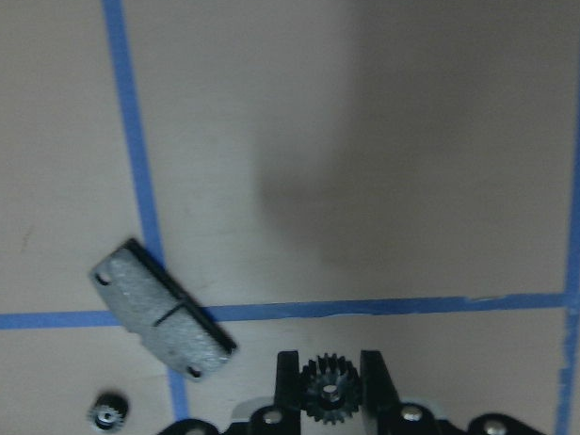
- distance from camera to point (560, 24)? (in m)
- Point (560, 24) sits about 0.23 m away.
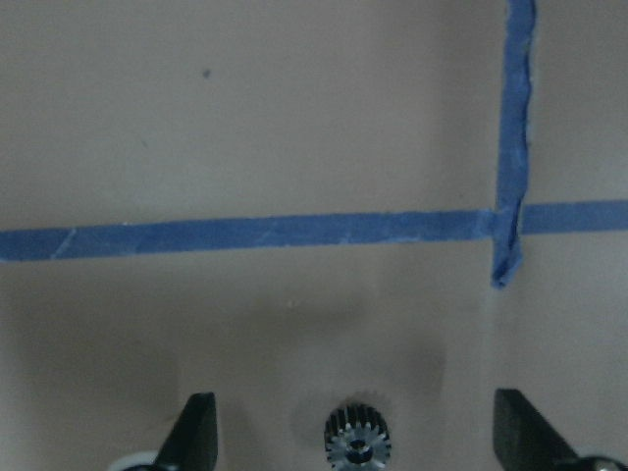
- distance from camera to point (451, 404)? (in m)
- Point (451, 404) sits about 0.16 m away.
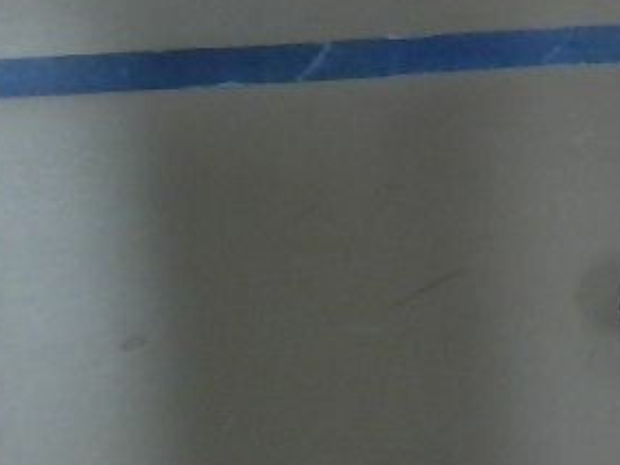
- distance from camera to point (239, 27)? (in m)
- Point (239, 27) sits about 0.26 m away.
